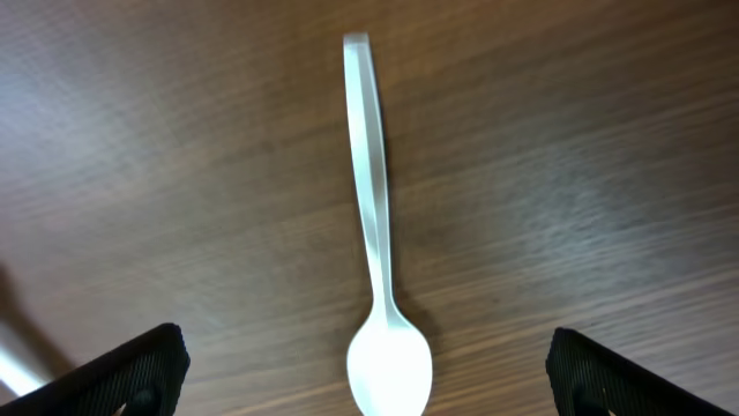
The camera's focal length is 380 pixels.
Question: What is the two-direction offset between the gripper axis and the spoon (centimetres)? Roughly is fine. Leave out the unit. Positive means right and up.
Answer: (1, -6)

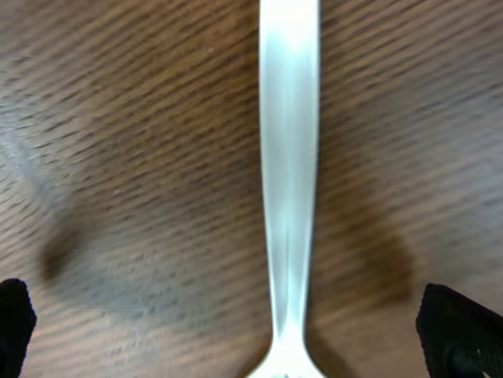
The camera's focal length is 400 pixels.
Question: What is the two-direction offset between the gripper axis and the spoon at <300, 125> (centimetres)? Roughly is fine. Leave out the unit. Count right and up as positive.
Answer: (2, 4)

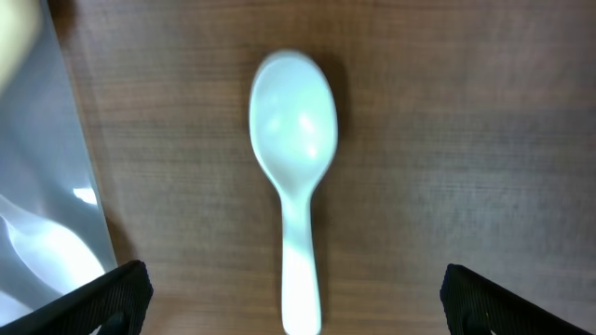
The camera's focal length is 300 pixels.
Question: What is the two-direction offset between the gripper axis and the white spoon at <292, 117> (centimetres)? Roughly is fine. Leave out the unit. Use signs: + is right and up.
Answer: (0, 4)

